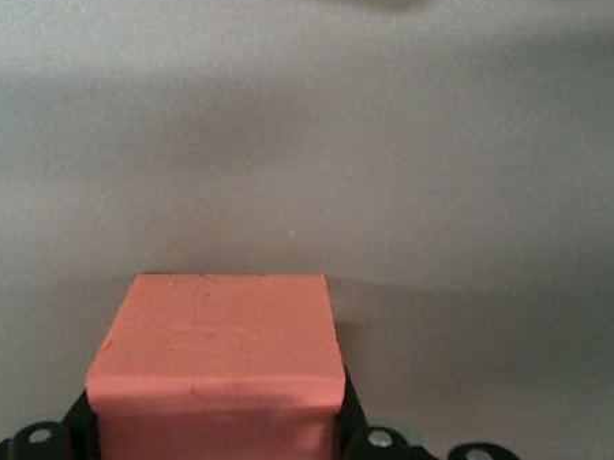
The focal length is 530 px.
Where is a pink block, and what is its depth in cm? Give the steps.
Location: (216, 378)
Endpoints: (90, 399), (340, 399)
Size in pixels = 340 - 90 = 250 px
Real size ~ 5.8 cm
Depth = focal length * real size / size in pixels = 530 * 5.8 / 250 = 12.3 cm
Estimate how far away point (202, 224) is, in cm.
17.0
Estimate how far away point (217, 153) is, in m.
0.162
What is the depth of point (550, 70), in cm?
15.0
